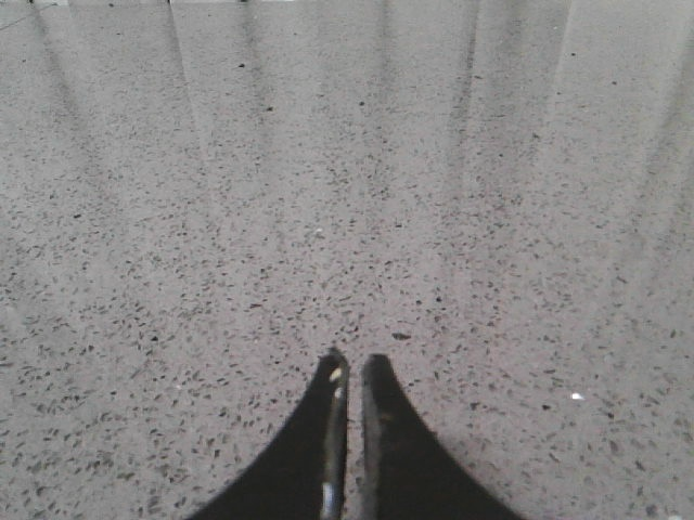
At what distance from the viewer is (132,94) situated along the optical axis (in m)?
0.38

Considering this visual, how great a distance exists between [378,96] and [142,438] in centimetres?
27.1

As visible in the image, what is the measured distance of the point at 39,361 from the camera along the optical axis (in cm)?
18.1

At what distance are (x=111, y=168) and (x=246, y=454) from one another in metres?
0.20

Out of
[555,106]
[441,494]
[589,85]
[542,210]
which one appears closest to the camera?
[441,494]

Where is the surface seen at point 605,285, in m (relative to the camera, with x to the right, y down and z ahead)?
(0.096, 0.014, 0.202)

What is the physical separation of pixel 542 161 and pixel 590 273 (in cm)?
9.1

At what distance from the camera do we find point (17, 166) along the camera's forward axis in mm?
293

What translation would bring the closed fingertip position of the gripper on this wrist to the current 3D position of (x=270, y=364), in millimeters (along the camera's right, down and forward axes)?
(-27, 7, 59)

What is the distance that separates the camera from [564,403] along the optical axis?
0.528 ft

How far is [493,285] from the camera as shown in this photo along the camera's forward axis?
20.4cm

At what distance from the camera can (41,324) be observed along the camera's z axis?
194 mm

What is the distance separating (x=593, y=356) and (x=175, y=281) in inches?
6.13

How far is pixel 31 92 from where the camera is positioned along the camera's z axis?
0.38m

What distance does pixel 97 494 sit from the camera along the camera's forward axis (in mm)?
142

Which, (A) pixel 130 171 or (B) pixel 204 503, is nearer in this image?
(B) pixel 204 503

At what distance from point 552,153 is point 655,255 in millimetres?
91

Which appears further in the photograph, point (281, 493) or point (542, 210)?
point (542, 210)

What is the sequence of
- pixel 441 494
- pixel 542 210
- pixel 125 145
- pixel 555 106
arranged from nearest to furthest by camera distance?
pixel 441 494, pixel 542 210, pixel 125 145, pixel 555 106

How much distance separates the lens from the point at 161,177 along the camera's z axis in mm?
279

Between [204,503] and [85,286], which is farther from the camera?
[85,286]

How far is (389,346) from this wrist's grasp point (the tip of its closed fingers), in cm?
6.5

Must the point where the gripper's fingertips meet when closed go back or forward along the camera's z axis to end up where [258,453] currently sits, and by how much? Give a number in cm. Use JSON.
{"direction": "forward", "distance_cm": 3.4}

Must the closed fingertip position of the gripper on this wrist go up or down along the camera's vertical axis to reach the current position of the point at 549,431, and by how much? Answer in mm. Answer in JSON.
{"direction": "down", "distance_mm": 21}

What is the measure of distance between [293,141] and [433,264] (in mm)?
134

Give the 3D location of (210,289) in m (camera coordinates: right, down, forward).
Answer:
(-0.055, 0.016, 0.207)

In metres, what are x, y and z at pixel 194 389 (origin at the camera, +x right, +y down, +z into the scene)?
(-0.050, 0.045, 0.169)
